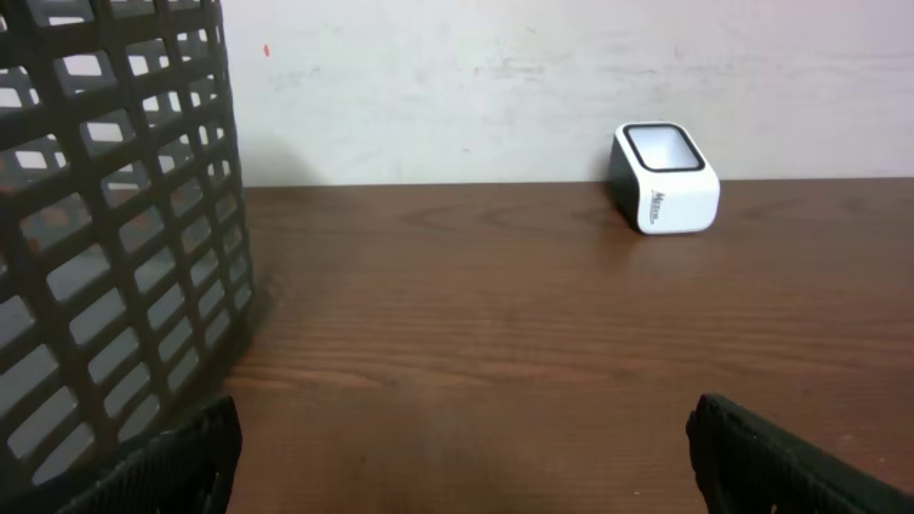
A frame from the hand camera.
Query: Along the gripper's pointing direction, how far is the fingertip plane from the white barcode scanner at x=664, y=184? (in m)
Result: 0.389 m or so.
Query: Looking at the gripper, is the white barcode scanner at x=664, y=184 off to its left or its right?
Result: Right for the white barcode scanner at x=664, y=184.
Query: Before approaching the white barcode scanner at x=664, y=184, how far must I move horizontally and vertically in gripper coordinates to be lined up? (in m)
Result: It's 0.210 m right and 0.071 m down in the gripper's frame.
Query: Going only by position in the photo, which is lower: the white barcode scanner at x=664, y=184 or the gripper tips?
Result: In the photo, the gripper tips appear lower than the white barcode scanner at x=664, y=184.
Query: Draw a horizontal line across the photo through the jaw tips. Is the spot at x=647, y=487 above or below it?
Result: In the photo, the spot at x=647, y=487 is below the jaw tips.
